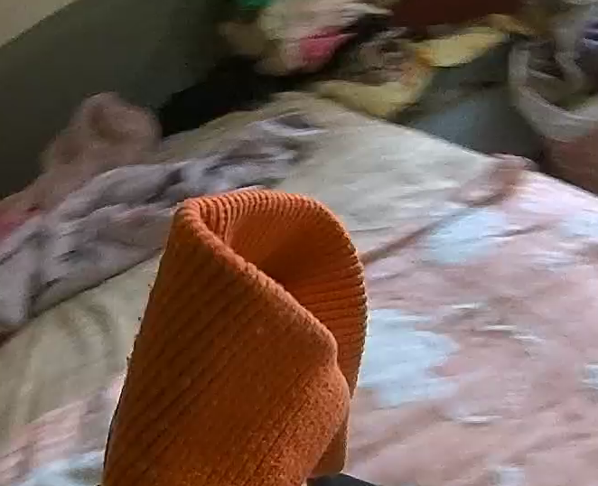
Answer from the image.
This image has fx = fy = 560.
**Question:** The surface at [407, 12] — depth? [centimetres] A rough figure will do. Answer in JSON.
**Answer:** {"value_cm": 146}

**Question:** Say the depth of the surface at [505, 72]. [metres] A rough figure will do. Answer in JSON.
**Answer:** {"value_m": 1.43}

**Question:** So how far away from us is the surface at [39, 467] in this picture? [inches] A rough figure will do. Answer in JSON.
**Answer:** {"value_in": 18}

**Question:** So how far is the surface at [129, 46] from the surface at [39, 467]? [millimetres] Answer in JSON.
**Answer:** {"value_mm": 1626}

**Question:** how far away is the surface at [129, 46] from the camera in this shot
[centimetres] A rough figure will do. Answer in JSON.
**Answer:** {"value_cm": 177}

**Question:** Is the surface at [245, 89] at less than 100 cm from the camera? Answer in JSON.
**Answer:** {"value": false}

